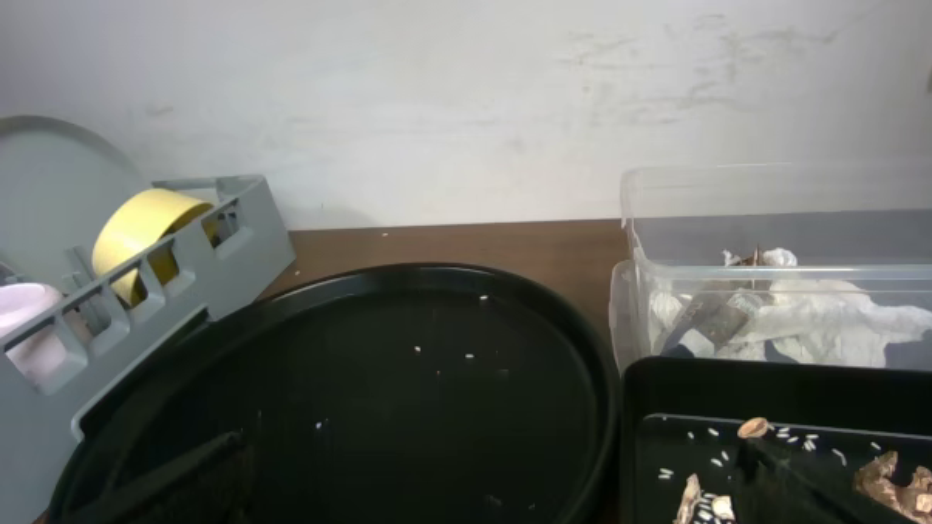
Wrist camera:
Hey, is the black tray at (846, 404) within 15 inches of your fingertips right now? (Y/N)
Y
